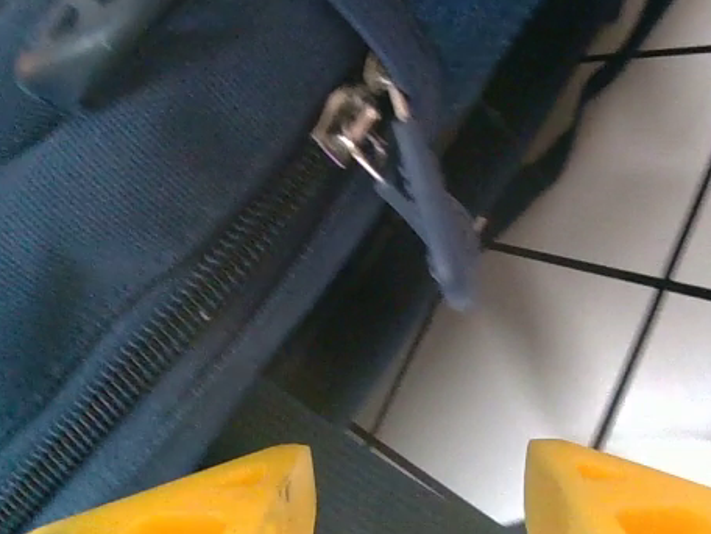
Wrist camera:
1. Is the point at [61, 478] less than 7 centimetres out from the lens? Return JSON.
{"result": false}
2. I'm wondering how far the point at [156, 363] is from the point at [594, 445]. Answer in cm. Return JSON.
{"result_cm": 14.1}
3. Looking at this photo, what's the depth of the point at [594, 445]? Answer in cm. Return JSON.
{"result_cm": 19.7}
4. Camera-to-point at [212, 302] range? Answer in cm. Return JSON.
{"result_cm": 13.8}
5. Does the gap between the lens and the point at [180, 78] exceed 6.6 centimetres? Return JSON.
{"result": true}
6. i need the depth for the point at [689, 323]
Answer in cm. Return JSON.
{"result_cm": 19.1}
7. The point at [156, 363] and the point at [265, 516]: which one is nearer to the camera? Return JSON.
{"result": "point at [265, 516]"}
